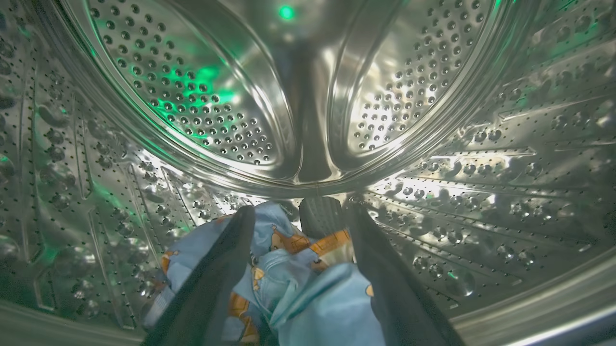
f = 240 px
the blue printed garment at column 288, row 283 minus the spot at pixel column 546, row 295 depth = 5 cm.
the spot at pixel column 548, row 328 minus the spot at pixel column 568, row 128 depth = -8 cm.
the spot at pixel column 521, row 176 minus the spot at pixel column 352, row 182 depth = -9 cm.
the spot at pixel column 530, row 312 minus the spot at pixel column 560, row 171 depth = -7 cm.
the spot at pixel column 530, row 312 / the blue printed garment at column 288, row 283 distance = 14 cm.
